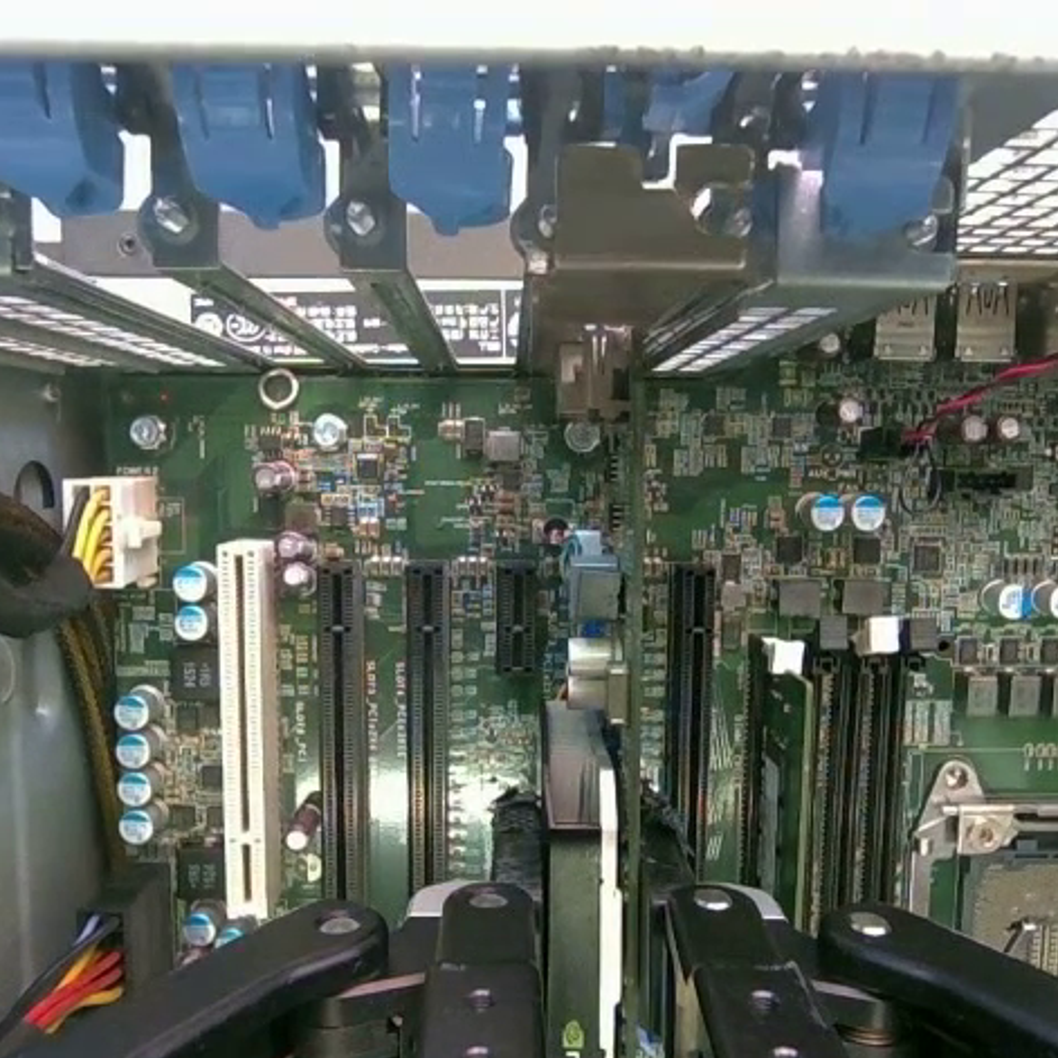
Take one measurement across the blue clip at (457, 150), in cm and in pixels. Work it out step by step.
Physical size: about 1.1 cm
Opposite edges: (389, 150), (506, 150)
Size in the image = 506 - 389 = 117 px
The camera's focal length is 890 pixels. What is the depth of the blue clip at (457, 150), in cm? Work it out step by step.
Depth = focal length * physical size / size in the image = 890 * 1.1 / 117 = 8.4 cm
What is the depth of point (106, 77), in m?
0.085
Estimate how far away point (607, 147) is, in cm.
9.2
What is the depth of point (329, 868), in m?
0.212
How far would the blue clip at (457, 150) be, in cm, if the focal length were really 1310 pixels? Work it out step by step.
Depth = focal length * physical size / size in the image = 1310 * 1.1 / 117 = 12.3 cm
